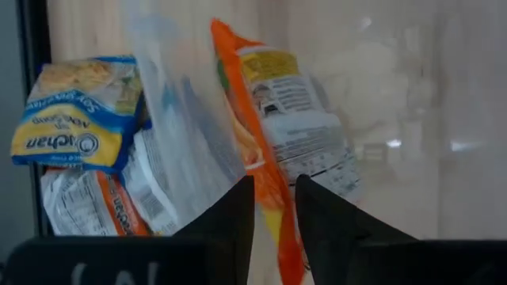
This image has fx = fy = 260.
<question>Lining up with the orange Maruchan packet at pixel (272, 150) — what's the left/right and up/down move for the gripper?</question>
<answer>0.3 centimetres to the left / 1.6 centimetres up</answer>
